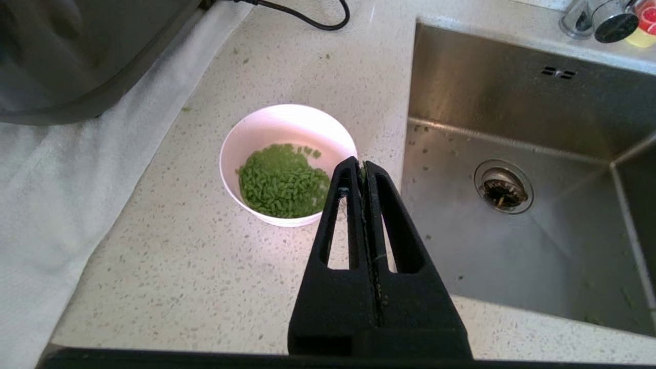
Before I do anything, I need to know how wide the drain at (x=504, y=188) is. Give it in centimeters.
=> About 10.6 centimeters across.
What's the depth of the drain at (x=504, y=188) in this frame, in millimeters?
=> Roughly 562 millimeters from the viewpoint.
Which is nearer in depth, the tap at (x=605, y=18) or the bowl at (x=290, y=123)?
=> That's the bowl.
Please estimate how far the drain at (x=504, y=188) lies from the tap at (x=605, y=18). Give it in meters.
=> About 0.271 meters apart.
